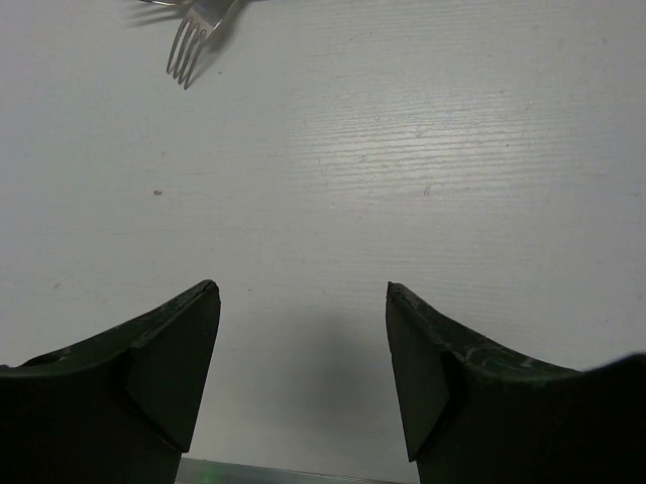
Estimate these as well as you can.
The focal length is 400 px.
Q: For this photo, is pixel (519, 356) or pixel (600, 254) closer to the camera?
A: pixel (519, 356)
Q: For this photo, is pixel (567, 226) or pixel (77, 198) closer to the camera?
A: pixel (567, 226)
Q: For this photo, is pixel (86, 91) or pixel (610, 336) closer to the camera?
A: pixel (610, 336)
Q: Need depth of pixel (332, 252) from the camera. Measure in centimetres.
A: 27.8
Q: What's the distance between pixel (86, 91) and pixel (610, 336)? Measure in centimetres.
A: 41.4
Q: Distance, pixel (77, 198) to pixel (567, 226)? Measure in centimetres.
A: 36.0
